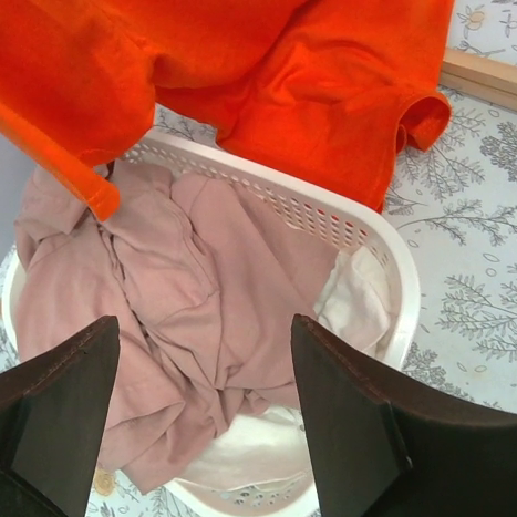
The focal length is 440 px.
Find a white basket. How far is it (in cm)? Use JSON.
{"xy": [393, 266], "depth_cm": 28.2}
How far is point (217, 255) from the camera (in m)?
0.345
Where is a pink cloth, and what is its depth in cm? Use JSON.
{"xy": [186, 277], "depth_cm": 33.9}
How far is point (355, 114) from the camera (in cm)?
36.1
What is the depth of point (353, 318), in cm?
31.8
